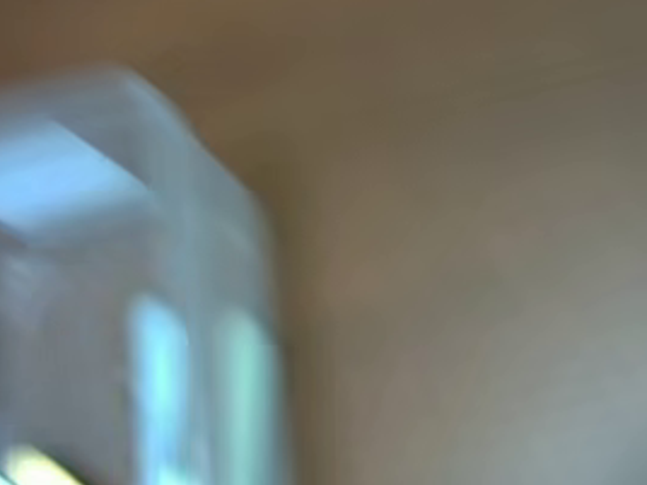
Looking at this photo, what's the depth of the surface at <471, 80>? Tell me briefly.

In camera coordinates, the surface at <471, 80> has a depth of 394 mm.

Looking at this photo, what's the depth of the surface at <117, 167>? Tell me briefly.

In camera coordinates, the surface at <117, 167> has a depth of 405 mm.

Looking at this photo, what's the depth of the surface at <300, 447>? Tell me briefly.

In camera coordinates, the surface at <300, 447> has a depth of 372 mm.

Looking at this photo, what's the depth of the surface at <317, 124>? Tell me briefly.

In camera coordinates, the surface at <317, 124> has a depth of 423 mm.

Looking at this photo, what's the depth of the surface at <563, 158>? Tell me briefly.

In camera coordinates, the surface at <563, 158> has a depth of 361 mm.

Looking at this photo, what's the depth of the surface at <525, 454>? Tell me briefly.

In camera coordinates, the surface at <525, 454> has a depth of 327 mm.

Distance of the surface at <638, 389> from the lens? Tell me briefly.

The surface at <638, 389> has a depth from the camera of 315 mm.

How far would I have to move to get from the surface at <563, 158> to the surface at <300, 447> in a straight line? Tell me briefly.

The straight-line distance between the surface at <563, 158> and the surface at <300, 447> is 185 mm.

